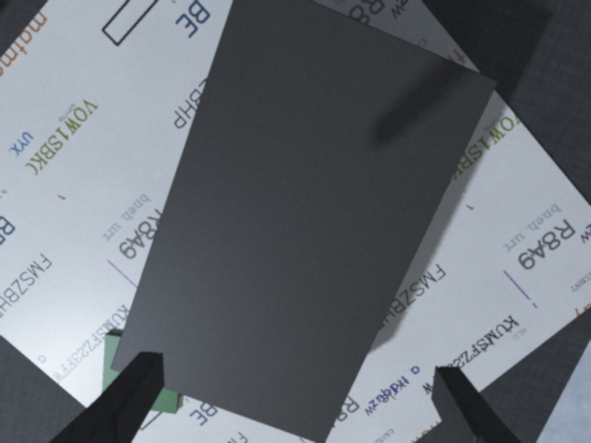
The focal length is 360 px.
Along the camera's viewing axis, the box @ (297, 210) is 0.217 m out.
Along the camera's viewing axis, point (468, 96) is 0.204 m out.
Along the camera's viewing axis, point (429, 194) is 0.214 m out.
Along the camera's viewing axis, point (514, 49) is 0.261 m out.
Along the camera's viewing axis, point (352, 407) is 0.315 m out.
Along the camera's viewing axis, point (580, 49) is 0.261 m out.
The z-distance from the camera to point (448, 156) is 0.210 m.
